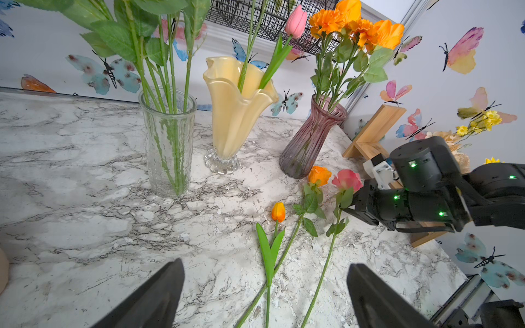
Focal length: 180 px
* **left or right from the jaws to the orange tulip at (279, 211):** right
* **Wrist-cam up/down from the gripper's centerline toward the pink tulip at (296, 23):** up
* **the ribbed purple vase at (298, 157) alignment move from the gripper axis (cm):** right by 9.3; down by 12.2
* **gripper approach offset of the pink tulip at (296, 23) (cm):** 33.2
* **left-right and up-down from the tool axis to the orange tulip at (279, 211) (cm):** right by 3.4; down by 18.6
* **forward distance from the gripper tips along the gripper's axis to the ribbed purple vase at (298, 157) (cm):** 40.5
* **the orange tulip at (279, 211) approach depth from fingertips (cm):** 27.0
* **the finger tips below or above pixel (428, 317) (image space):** above
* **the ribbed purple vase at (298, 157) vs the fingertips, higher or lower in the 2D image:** higher
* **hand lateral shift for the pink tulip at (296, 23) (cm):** right by 5.5
